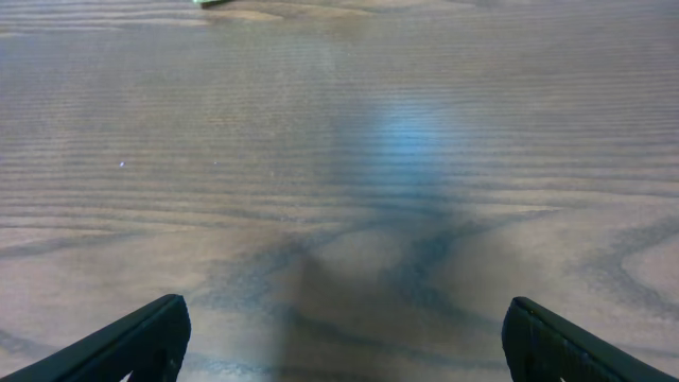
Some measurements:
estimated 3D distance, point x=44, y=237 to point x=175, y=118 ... 10.8 centimetres
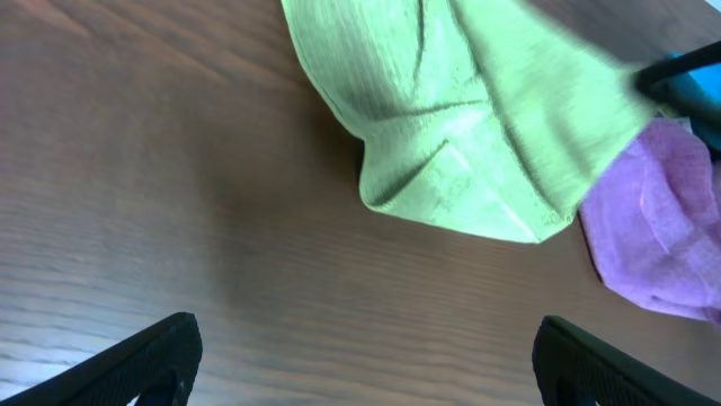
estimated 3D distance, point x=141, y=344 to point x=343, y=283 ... 17.0 centimetres
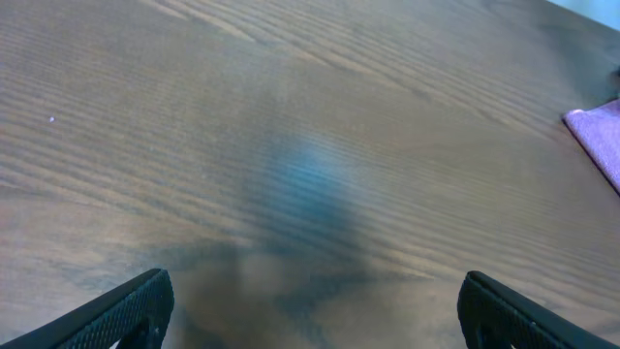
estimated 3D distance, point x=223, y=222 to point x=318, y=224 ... 6.4 centimetres
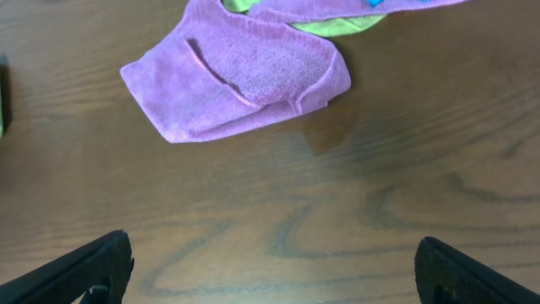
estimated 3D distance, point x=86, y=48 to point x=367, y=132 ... 40.4 centimetres
